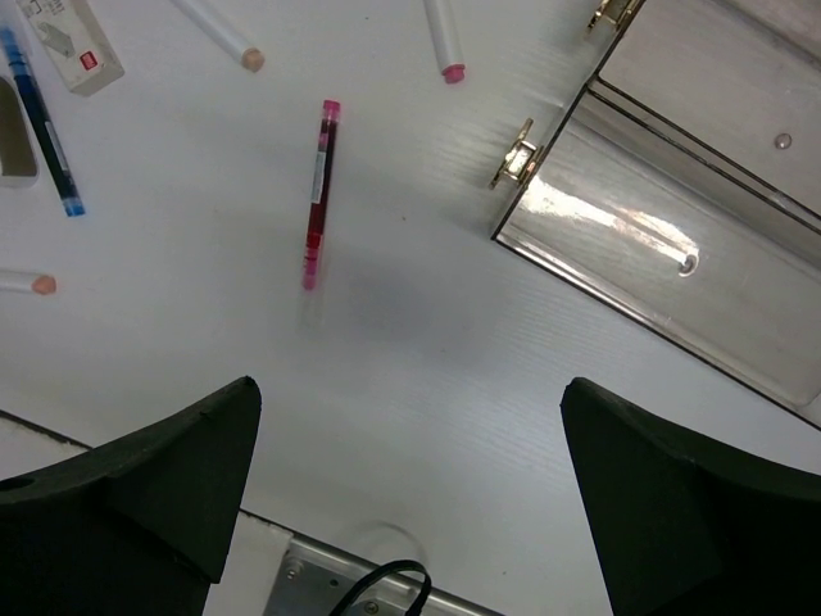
(1) Say someone nudges the blue pen near (32,102) straight away from the middle of the picture. Would it slide right or left?
Solution: left
(2) After a quarter turn counterclockwise, is the blue pen near (32,102) above or below the white pen near (443,37)?
Solution: below
(3) After a vertical cut through the gripper's center, which piece, right or left, should I keep to hold on to the red pen near (331,108)?
Solution: left
